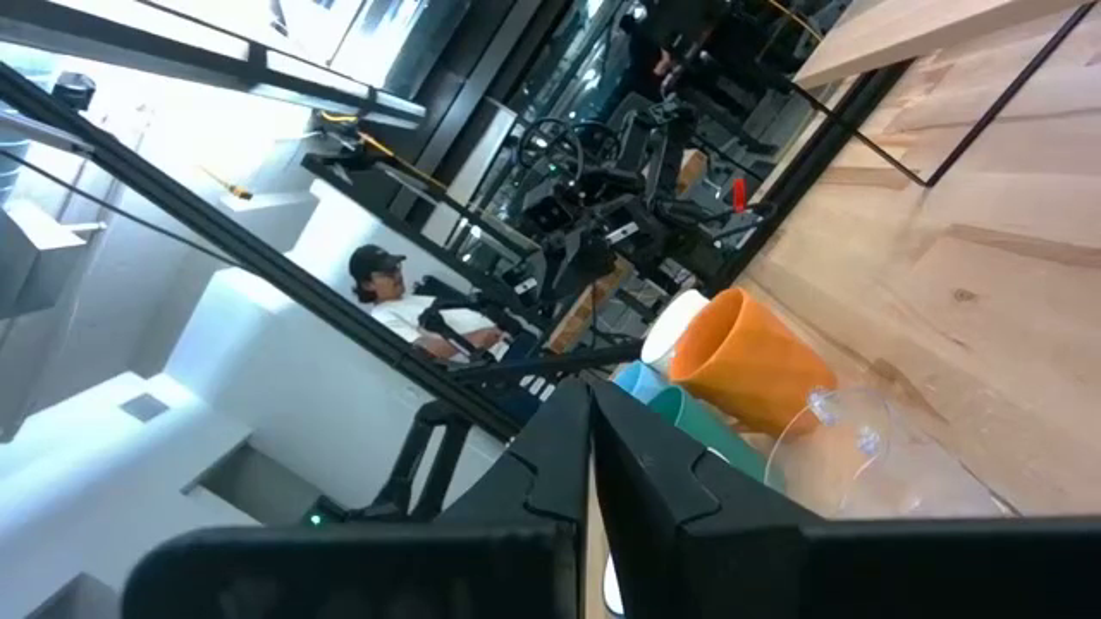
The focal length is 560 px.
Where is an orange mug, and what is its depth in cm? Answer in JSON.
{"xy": [747, 368], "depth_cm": 39.2}
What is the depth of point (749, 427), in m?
0.436
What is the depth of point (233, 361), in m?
3.194
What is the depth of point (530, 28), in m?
3.517
